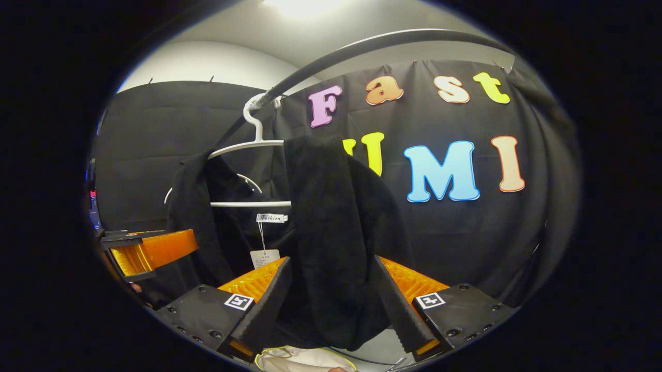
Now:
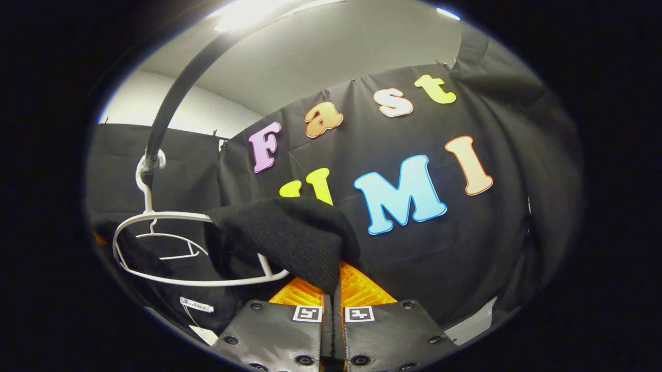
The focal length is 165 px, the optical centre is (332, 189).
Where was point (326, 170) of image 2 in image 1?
[381, 135]
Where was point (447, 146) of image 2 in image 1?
[493, 141]
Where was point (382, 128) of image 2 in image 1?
[438, 110]
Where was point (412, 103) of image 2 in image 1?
[469, 94]
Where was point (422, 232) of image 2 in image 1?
[453, 211]
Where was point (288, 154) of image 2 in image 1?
[346, 115]
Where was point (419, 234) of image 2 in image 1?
[450, 212]
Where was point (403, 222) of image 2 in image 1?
[439, 197]
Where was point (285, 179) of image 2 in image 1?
[340, 136]
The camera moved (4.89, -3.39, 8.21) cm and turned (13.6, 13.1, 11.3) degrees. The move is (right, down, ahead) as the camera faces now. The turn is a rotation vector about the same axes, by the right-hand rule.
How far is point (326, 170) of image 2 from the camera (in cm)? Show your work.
Match in image 1: (381, 135)
Lens distortion: too large to triangulate
Estimated depth ~ 76.9 cm
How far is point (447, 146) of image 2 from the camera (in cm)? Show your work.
Match in image 1: (493, 141)
Lens distortion: too large to triangulate
Estimated depth ~ 57.1 cm
